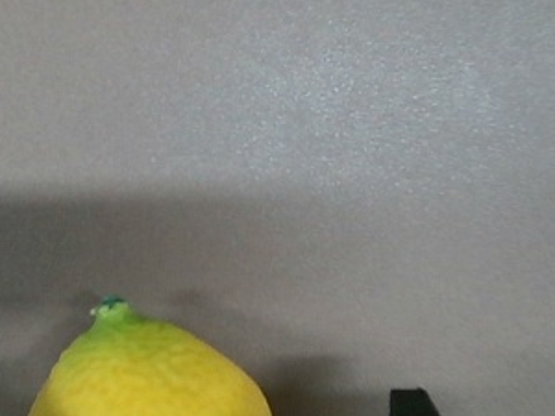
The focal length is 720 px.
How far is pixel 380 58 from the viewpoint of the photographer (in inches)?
7.48

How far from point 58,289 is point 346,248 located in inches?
3.03

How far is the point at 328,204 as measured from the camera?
0.629 feet

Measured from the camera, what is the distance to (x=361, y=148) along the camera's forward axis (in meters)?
0.19

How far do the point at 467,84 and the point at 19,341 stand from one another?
13.7 cm

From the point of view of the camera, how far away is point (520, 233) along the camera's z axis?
0.20 metres

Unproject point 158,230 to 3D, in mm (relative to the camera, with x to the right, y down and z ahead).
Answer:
(-32, 6, 189)

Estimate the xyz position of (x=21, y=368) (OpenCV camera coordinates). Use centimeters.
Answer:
(-6.8, 4.2, 18.9)

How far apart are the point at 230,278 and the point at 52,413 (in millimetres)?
58

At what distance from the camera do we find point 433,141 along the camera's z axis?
7.58 inches

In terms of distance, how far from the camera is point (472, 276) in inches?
7.71

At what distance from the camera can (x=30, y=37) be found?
0.18m

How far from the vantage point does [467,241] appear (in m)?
0.20

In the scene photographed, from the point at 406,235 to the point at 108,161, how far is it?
8.1cm

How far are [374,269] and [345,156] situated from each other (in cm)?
3.1

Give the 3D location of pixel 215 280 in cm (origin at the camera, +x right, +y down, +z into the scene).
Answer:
(-1.7, 1.9, 19.1)

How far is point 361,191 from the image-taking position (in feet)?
0.63
